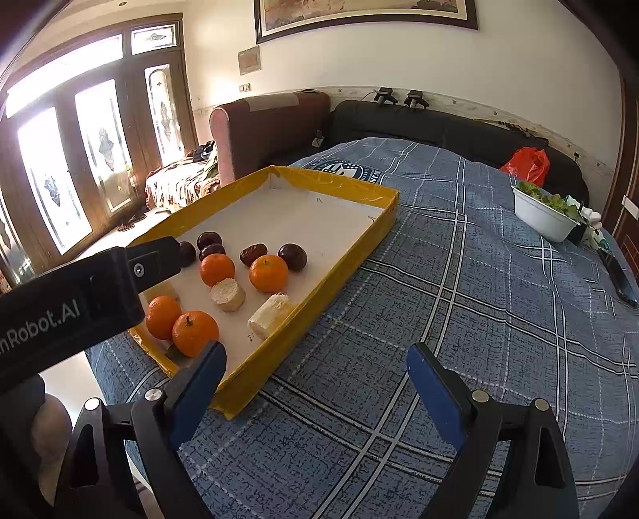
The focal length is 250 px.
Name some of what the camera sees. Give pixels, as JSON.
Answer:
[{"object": "dark phone", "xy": [621, 279]}, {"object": "brown date", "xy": [253, 254]}]

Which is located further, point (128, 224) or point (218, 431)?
point (128, 224)

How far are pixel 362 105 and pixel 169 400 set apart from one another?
1.793 metres

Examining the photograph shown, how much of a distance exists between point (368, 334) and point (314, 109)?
1795 mm

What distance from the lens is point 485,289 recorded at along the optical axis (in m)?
0.215

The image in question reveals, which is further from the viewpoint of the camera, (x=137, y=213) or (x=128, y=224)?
(x=137, y=213)

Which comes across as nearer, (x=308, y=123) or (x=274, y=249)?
(x=274, y=249)

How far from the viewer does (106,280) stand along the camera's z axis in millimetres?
41

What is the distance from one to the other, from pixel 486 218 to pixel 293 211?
0.306 metres

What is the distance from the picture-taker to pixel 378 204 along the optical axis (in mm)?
322

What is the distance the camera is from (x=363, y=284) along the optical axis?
0.230 metres

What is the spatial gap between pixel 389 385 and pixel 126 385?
0.206m

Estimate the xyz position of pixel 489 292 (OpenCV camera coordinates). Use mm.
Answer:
(183, 18, 211)

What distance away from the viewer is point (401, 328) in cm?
19.1

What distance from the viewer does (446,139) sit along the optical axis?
1137mm

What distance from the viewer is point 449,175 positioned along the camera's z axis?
0.468 meters

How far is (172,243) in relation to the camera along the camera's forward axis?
0.329 ft

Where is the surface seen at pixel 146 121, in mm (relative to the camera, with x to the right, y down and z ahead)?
(-1979, -1810, 1929)
